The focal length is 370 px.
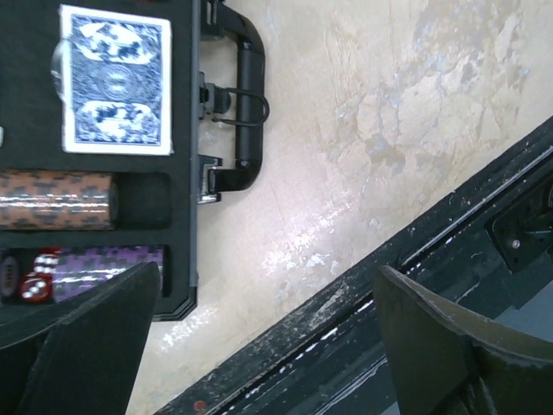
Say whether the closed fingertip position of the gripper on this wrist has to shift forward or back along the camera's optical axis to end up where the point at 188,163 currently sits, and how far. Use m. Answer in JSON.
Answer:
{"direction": "forward", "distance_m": 0.119}

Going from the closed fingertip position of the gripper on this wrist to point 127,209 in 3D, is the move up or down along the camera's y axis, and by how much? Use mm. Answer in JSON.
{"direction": "up", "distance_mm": 23}

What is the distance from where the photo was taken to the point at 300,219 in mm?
350

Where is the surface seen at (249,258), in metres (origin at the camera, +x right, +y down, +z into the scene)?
(-0.025, 0.047, 0.342)

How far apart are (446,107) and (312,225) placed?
0.184m

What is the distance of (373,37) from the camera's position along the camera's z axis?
0.349 meters

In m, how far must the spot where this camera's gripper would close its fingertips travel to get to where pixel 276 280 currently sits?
0.207

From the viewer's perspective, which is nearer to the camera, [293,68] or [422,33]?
[293,68]

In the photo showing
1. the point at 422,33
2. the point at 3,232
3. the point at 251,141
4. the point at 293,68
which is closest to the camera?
the point at 3,232

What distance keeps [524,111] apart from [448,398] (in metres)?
0.422

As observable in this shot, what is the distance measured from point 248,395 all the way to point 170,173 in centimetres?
22.7

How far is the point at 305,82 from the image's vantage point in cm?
33.7

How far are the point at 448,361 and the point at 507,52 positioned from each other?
419 mm

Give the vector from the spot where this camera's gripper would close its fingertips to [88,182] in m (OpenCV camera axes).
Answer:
(-0.118, -0.041, 0.095)

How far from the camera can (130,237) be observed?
264 millimetres

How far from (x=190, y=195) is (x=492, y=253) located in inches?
13.07

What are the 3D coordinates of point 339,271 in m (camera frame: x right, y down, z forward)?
(0.062, 0.062, 0.366)

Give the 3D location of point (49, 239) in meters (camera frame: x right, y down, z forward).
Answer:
(-0.151, 0.021, 0.249)

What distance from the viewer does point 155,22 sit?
24.7 centimetres

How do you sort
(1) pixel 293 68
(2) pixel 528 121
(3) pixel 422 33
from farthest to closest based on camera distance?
(2) pixel 528 121, (3) pixel 422 33, (1) pixel 293 68

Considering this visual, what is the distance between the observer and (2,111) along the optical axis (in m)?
0.236

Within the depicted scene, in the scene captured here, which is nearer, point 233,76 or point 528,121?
point 233,76

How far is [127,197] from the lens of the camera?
0.272 meters

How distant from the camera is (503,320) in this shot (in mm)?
414

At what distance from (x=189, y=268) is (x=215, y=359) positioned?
11.6cm

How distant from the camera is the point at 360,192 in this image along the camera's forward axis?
0.362m

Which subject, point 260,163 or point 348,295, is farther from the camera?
point 348,295
